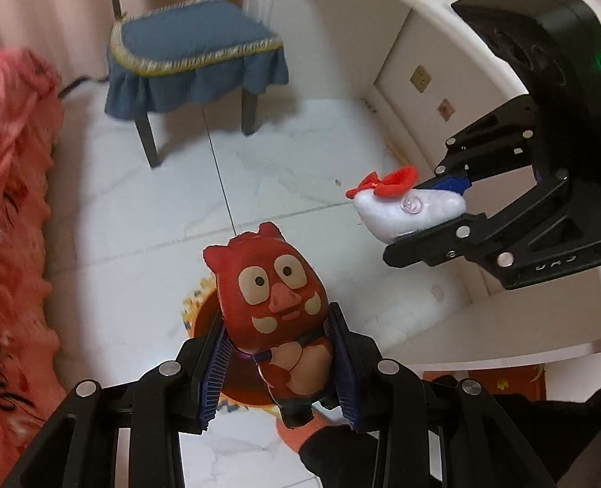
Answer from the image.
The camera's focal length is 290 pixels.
* **red owl-like toy (x, y):** (x=274, y=300)
* **plush pixel:** (x=409, y=207)
* **blue-cushioned chair pixel:** (x=195, y=49)
* **pixel (x=278, y=275) range from camera:** 0.10 metres
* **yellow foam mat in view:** no
* **sensor-to-pixel (x=128, y=365) distance:** 0.61 metres
